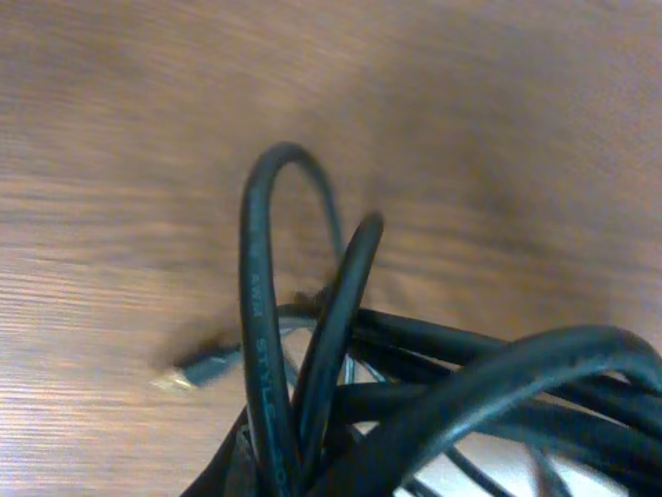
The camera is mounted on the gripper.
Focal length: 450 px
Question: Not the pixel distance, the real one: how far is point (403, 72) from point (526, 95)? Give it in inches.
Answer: approximately 2.8 in

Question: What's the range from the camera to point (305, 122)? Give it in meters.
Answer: approximately 0.213 m

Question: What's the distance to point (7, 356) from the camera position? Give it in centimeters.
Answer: approximately 18.1 cm

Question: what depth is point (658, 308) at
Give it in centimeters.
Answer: approximately 27.5 cm

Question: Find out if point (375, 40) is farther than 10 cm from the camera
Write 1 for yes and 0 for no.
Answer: 1

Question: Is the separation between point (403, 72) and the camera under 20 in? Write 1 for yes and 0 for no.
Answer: 1

